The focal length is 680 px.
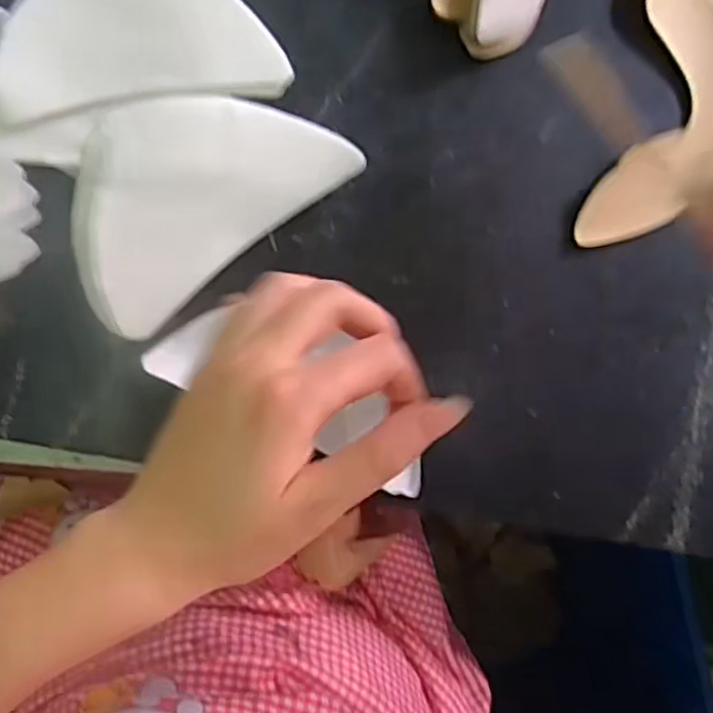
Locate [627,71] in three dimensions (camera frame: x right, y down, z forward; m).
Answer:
(0.138, -0.151, 0.391)

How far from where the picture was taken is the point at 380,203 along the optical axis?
0.37 meters

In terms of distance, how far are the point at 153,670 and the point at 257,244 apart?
0.791ft

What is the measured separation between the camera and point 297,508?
0.755 ft

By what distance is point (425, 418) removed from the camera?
231mm

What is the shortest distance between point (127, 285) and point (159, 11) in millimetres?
142

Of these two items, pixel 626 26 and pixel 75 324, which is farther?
pixel 626 26

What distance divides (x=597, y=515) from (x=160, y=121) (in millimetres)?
317

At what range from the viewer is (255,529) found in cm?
23.1

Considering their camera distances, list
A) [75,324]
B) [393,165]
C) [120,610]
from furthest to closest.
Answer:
1. [393,165]
2. [75,324]
3. [120,610]

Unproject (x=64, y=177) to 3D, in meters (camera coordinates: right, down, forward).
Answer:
(-0.154, -0.092, 0.333)

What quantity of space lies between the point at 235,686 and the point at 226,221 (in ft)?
0.81

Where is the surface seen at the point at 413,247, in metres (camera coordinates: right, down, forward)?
(0.026, -0.057, 0.370)

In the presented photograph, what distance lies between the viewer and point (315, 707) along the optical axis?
35.1 centimetres

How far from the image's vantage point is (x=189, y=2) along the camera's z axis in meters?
0.34

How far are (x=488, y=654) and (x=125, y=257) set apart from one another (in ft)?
3.06

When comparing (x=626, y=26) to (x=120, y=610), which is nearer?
(x=120, y=610)

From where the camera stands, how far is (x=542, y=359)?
1.282ft

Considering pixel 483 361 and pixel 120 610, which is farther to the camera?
pixel 483 361

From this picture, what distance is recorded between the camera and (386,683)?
410mm

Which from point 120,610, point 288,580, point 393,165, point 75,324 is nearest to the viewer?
point 120,610

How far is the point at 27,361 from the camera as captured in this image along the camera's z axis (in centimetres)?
33.2

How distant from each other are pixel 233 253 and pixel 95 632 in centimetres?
19.7
